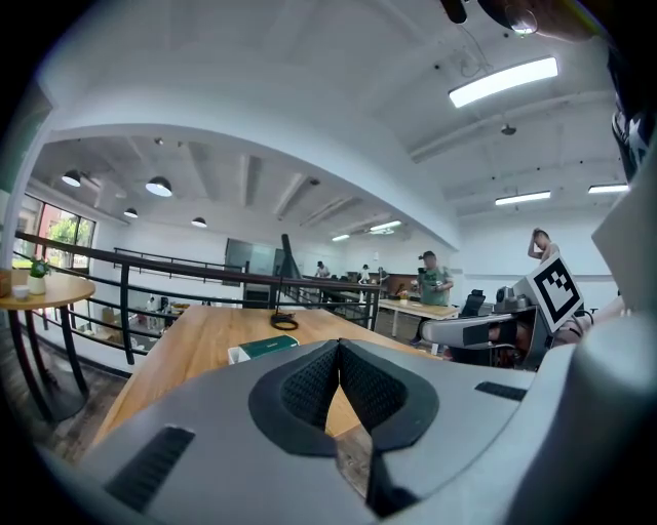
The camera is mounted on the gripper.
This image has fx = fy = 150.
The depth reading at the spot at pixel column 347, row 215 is 18.6 feet.
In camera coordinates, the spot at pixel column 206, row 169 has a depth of 10.9 feet.
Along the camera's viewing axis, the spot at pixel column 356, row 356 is 0.3 feet out.
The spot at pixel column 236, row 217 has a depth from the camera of 18.2 feet.
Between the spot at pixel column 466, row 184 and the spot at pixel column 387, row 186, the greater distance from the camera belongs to the spot at pixel column 466, row 184.
